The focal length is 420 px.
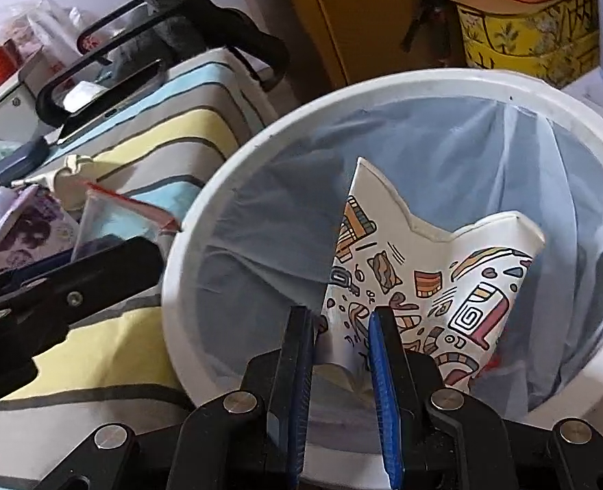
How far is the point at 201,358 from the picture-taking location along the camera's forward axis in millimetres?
175

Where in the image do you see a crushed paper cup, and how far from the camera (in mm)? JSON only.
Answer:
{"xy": [414, 283], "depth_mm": 138}

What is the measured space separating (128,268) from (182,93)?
0.30m

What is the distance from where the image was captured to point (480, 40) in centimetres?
58.6

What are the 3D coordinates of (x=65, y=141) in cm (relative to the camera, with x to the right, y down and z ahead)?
(-29.4, -12.1, 45.1)

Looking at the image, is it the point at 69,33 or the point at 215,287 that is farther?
the point at 69,33

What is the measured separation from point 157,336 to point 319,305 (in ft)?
0.46

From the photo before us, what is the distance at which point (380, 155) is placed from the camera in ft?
0.93

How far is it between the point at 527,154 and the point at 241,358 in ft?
0.66

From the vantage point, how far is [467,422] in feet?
0.23

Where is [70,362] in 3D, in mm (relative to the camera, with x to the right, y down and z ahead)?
(-131, 68, 206)

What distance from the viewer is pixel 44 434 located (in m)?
0.18

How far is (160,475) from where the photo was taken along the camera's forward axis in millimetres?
68

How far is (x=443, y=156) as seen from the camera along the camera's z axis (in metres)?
0.27

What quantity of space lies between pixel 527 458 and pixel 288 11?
791mm

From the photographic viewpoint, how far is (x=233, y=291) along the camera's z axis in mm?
242

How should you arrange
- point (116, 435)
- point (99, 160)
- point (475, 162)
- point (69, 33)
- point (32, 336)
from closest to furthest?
1. point (116, 435)
2. point (32, 336)
3. point (475, 162)
4. point (99, 160)
5. point (69, 33)

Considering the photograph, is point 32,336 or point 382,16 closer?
point 32,336
